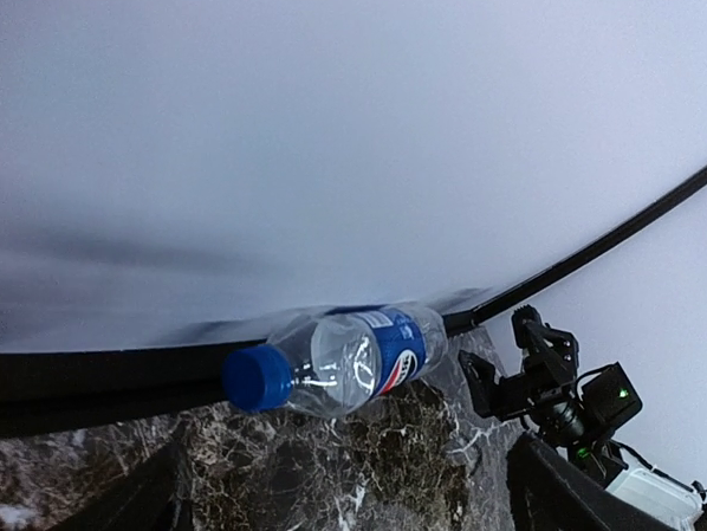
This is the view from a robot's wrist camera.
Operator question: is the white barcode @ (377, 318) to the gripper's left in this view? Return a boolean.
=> False
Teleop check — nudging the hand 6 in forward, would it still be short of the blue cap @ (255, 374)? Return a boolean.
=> False
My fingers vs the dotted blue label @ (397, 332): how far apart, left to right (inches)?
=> Right by 1.4 in
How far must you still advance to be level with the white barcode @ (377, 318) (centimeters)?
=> 16.4 cm
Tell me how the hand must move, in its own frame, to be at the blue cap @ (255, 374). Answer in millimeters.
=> Left by 41 mm; down by 34 mm; forward by 72 mm
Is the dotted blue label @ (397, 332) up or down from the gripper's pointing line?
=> Down
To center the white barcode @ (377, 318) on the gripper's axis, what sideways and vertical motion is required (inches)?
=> Right by 0.8 in; down by 2.5 in
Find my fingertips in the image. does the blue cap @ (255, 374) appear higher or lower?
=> Higher
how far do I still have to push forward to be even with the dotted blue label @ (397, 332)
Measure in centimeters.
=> 16.6 cm
